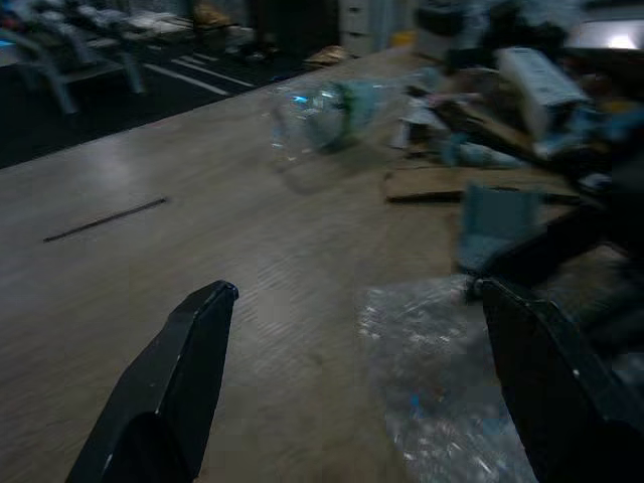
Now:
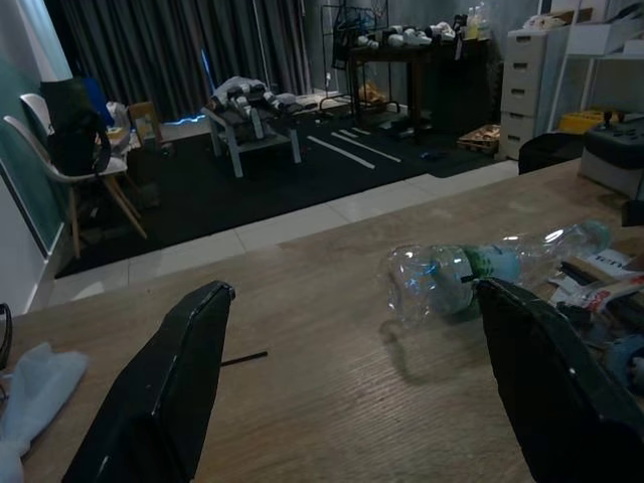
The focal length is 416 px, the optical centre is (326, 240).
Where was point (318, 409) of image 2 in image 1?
[228, 224]
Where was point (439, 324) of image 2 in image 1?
[317, 156]
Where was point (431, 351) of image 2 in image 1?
[315, 173]
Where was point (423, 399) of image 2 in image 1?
[315, 201]
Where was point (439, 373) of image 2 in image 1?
[325, 185]
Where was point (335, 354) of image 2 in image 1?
[233, 188]
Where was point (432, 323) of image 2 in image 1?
[311, 156]
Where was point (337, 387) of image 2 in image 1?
[241, 208]
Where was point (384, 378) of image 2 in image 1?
[280, 195]
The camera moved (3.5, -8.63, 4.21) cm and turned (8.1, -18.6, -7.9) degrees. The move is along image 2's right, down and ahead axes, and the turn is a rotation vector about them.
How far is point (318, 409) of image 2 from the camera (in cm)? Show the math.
In image 1: (228, 224)
Lens distortion: small
With the camera's turn undone = (228, 224) rotated by (-8.1, 18.6, 7.9) degrees = (364, 279)
Shift in y = 279 - 409 = -130 px
Pixels from centre = 279 - 240 = 39 px
Depth = (focal length * move down - pixels from centre * move ahead) / shift = (416 * (-8.63) - 39 * 4.21) / (-130) = (-3590.08 - 164.19) / (-130) = -3754.27 / (-130) = 28.9 cm
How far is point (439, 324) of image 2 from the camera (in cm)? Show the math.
In image 1: (317, 156)
Lens distortion: small
With the camera's turn undone = (317, 156) rotated by (-8.1, 18.6, 7.9) degrees = (463, 223)
Shift in y = 223 - 324 = -101 px
Pixels from centre = 223 - 240 = -17 px
Depth = (focal length * move down - pixels from centre * move ahead) / shift = (416 * (-8.63) - (-17) * 4.21) / (-101) = (-3590.08 - (-71.57)) / (-101) = -3518.51 / (-101) = 34.8 cm
